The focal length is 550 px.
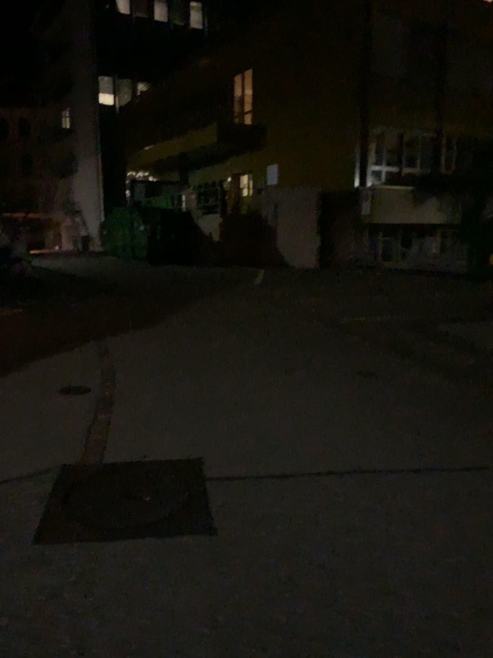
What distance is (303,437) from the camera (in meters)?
3.85

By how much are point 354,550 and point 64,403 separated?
2.64 metres

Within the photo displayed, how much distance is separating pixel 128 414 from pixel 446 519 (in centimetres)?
235

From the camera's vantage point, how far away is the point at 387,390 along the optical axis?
4742 millimetres

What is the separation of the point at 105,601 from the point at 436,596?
51.8 inches

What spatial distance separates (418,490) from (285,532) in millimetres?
915

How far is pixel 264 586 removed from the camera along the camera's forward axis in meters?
2.25

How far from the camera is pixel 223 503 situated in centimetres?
290

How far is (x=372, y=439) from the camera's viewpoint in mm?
3838

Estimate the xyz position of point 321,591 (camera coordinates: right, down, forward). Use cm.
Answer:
(31, 109, 223)

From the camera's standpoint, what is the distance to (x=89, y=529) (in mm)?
2611

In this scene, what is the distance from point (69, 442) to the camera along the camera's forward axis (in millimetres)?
3664

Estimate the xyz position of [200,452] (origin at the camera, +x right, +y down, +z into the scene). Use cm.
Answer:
(-29, 84, 356)

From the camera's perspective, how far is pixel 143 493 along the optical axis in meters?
2.98

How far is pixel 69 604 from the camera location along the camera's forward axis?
2.11m

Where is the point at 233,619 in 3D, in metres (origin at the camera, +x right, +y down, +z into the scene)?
(-0.04, 1.10, 2.04)
